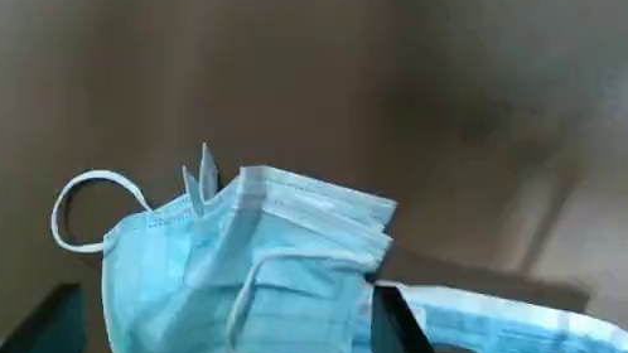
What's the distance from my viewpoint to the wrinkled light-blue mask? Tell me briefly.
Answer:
Somewhere near 0.214 meters.
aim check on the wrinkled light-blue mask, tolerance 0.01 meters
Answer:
No.
